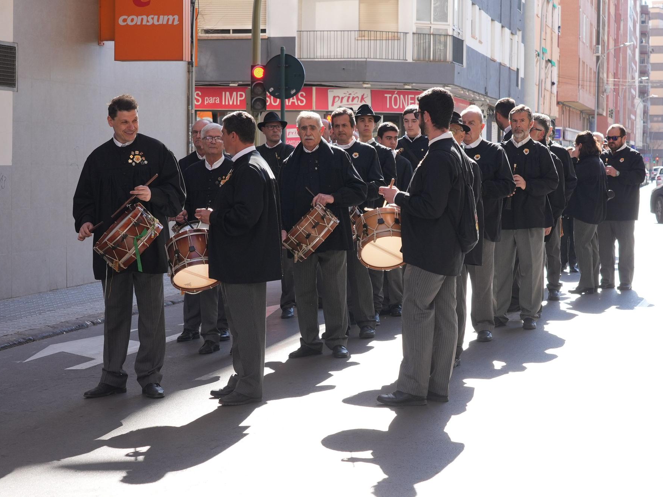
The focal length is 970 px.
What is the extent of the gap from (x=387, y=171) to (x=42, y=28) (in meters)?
5.70

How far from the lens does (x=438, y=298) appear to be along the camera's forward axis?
6.98 m

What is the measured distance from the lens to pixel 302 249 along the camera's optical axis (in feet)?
27.3

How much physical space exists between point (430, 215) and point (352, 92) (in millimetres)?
27818

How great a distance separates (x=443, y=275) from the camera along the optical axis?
6.81 meters

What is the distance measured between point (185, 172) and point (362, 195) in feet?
6.06

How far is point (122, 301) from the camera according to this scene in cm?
730

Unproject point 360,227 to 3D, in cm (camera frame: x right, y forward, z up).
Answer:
(26, 847, 18)

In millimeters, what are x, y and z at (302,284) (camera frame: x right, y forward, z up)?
(-265, 8792, -326)

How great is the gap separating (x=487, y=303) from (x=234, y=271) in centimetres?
351

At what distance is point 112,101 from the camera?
7.13 m

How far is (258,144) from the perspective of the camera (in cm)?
2227

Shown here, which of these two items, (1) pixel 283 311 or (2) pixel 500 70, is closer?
(1) pixel 283 311

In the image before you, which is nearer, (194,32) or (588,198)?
(588,198)

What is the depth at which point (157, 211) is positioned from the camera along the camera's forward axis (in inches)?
287

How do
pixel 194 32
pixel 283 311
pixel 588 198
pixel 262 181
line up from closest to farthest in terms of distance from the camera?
pixel 262 181
pixel 283 311
pixel 588 198
pixel 194 32

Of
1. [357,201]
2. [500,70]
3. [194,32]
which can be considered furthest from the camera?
[500,70]

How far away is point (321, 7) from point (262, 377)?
2796cm

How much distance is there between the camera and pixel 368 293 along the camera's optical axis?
10.0 metres

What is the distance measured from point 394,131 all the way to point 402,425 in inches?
224

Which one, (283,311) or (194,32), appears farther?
(194,32)

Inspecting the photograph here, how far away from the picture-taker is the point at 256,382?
6.99m

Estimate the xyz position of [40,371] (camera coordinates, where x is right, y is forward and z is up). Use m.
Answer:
(-2.49, 8.28, -1.05)
